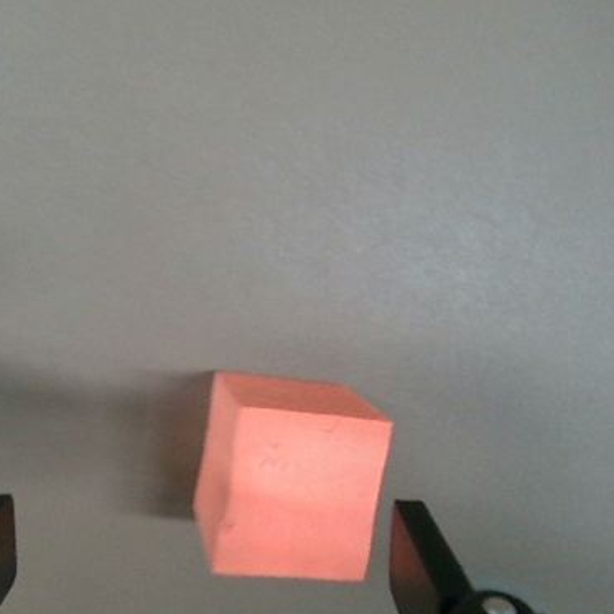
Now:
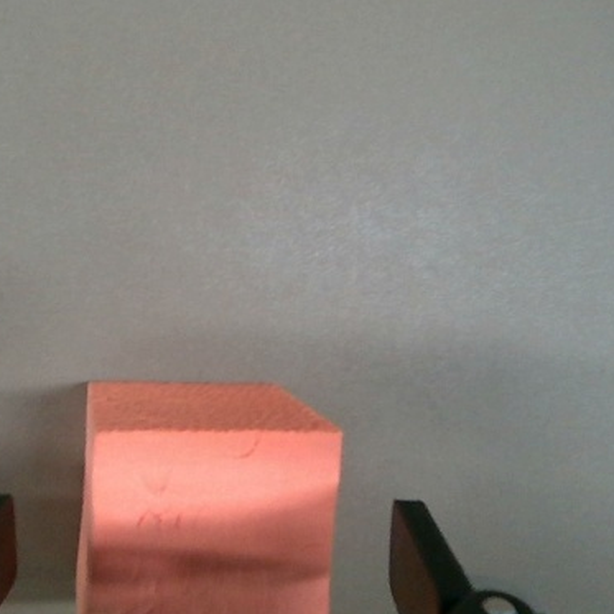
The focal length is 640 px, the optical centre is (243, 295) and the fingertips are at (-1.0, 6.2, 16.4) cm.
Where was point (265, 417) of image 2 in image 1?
[341, 407]
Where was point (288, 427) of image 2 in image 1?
[357, 415]
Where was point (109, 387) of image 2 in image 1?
[230, 376]
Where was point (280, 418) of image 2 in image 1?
[351, 409]
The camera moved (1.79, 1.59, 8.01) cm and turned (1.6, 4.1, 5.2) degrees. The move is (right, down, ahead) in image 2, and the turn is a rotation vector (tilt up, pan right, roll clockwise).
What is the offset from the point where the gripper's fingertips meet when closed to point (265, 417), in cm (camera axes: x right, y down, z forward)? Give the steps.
In image 1: (341, 407)
Lens distortion: small
With the camera's turn undone = (341, 407) rotated by (-1.6, -4.1, -5.2) degrees = (305, 417)
Shift in x = 305 - 265 = 40 px
Pixels from centre = 305 - 243 = 62 px
Depth = (focal length · move right - pixels from centre · move ahead) / shift = (640 · 1.79 - 62 · 8.01) / 40 = (1145.6 - 496.62) / 40 = 648.98 / 40 = 16.2 cm
Right of the camera = (x - centre x) · depth / focal length = (265 - 243) · 16.2 / 640 = 0.6 cm
Down from the camera = (y - centre y) · depth / focal length = (417 - 295) · 16.2 / 640 = 3.1 cm
Offset = (right, down, depth) - fingertips = (0.6, 3.1, 16.2) - (-1.0, 6.2, 16.4) = (1.6, -3.1, -0.2) cm
Is that point where the fingertips would close? no
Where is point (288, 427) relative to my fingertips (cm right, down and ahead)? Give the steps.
In image 1: (357, 415)
Lens distortion: small
With the camera's turn undone = (357, 415) rotated by (-1.6, -4.1, -5.2) degrees = (322, 423)
Shift in x = 322 - 288 = 34 px
Pixels from centre = 322 - 243 = 79 px
Depth = (focal length · move right - pixels from centre · move ahead) / shift = (640 · 1.79 - 79 · 8.01) / 34 = (1145.6 - 632.79) / 34 = 512.81 / 34 = 15.1 cm
Right of the camera = (x - centre x) · depth / focal length = (288 - 243) · 15.1 / 640 = 1.1 cm
Down from the camera = (y - centre y) · depth / focal length = (427 - 295) · 15.1 / 640 = 3.1 cm
Offset = (right, down, depth) - fingertips = (1.1, 3.1, 15.1) - (-1.0, 6.2, 16.4) = (2.1, -3.1, -1.3) cm
Is that point where the fingertips would close? no
